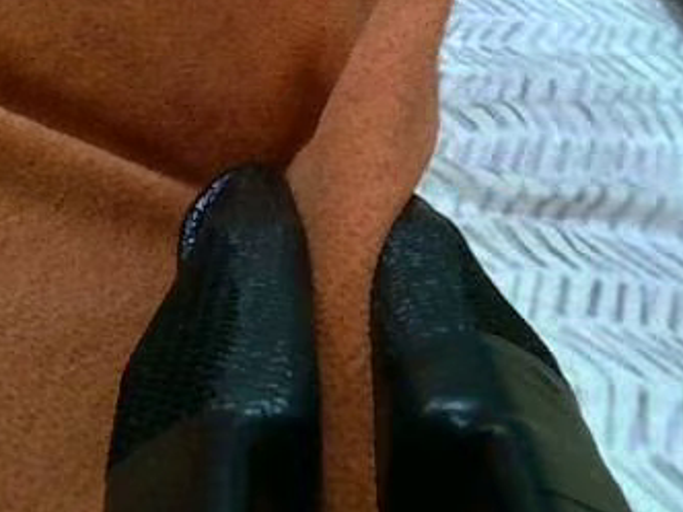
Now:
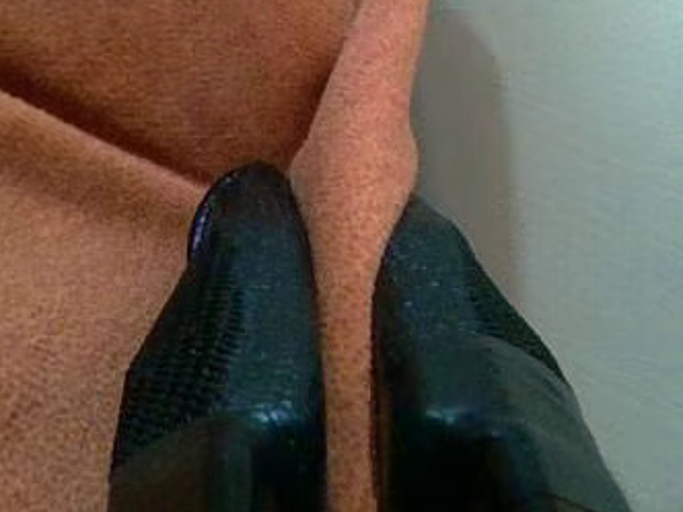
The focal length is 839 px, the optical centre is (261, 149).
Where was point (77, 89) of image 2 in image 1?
moved
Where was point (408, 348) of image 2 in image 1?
on the gripper
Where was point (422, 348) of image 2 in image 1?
on the gripper
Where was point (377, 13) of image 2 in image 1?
moved
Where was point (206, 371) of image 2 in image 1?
on the gripper
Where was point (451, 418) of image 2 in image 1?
on the gripper
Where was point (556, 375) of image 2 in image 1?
on the gripper
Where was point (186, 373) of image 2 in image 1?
on the gripper
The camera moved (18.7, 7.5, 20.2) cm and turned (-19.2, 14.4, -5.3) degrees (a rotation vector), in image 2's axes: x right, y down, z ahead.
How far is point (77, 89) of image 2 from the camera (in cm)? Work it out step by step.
Match in image 1: it moved, so can't triangulate
Depth by eye ≈ 8.9 cm
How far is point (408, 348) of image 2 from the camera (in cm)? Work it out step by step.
Match in image 1: it moves with the camera, so can't triangulate
Depth by eye ≈ 6.3 cm
